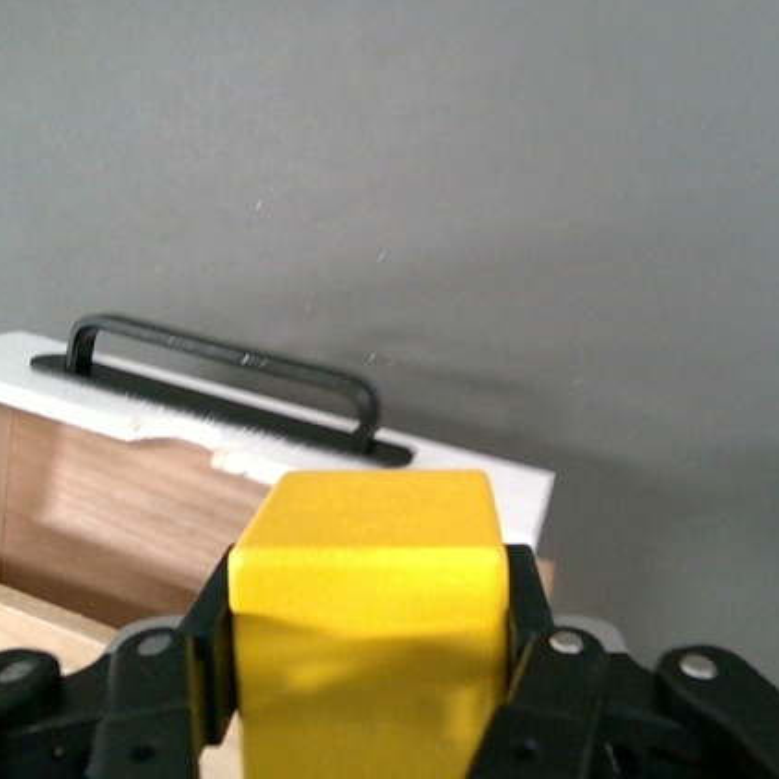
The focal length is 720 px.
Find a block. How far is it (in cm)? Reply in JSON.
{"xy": [366, 575], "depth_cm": 12.6}
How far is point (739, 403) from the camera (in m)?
0.421
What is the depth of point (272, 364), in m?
0.332
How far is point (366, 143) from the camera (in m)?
0.452
